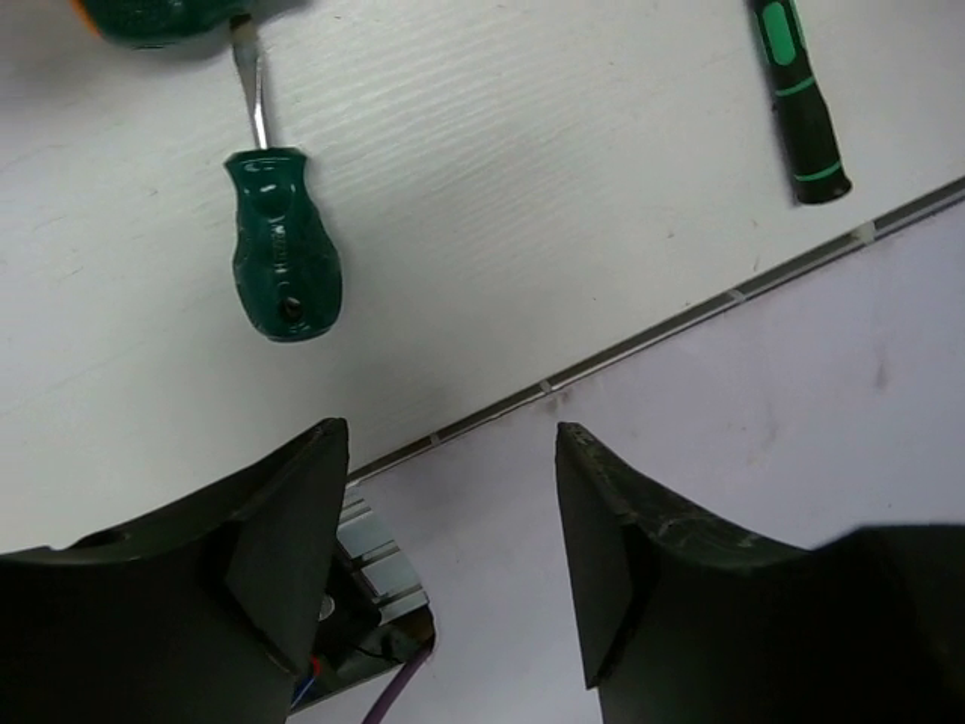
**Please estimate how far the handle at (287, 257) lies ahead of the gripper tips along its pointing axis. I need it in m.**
About 0.059 m

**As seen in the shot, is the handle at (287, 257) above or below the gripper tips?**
Above

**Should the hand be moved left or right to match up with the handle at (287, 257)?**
Left

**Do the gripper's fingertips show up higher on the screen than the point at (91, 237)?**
No

